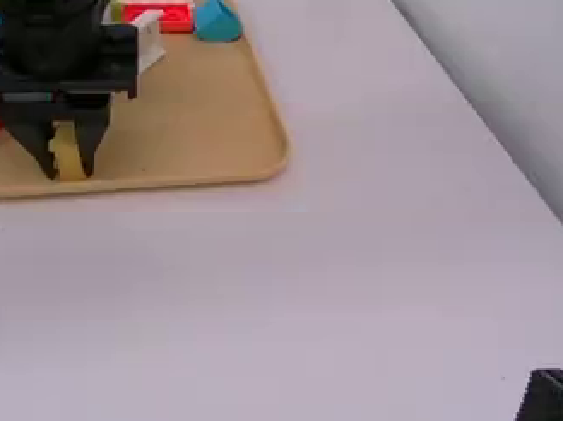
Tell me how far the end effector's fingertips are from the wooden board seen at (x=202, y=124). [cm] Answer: 44.3
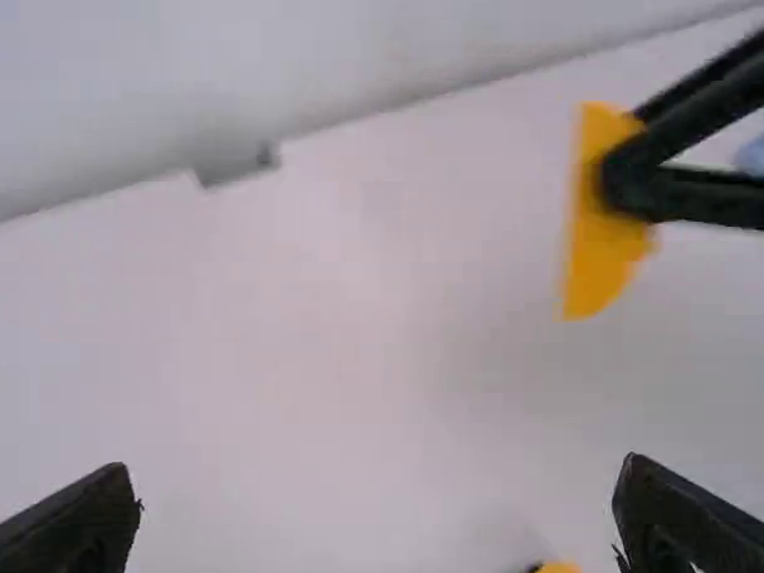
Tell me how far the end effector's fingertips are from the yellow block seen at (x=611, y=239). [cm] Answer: 9.0
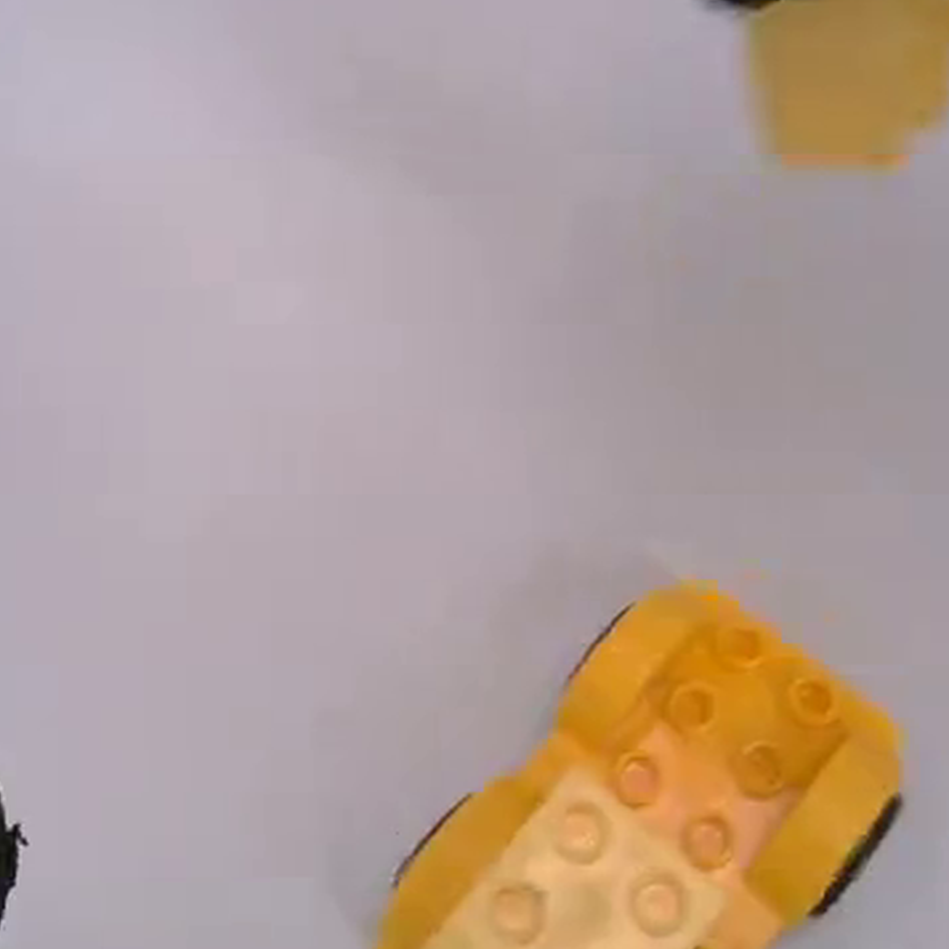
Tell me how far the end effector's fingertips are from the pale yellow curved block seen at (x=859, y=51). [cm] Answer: 9.6
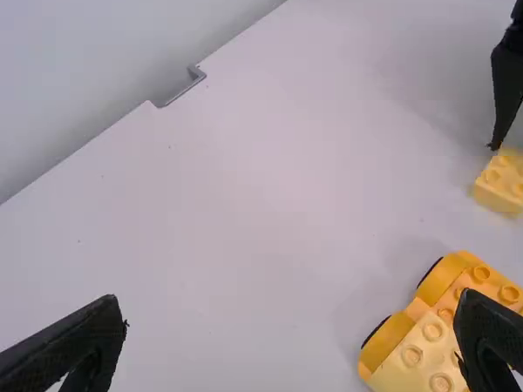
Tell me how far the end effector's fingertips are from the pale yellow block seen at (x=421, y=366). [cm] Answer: 10.2
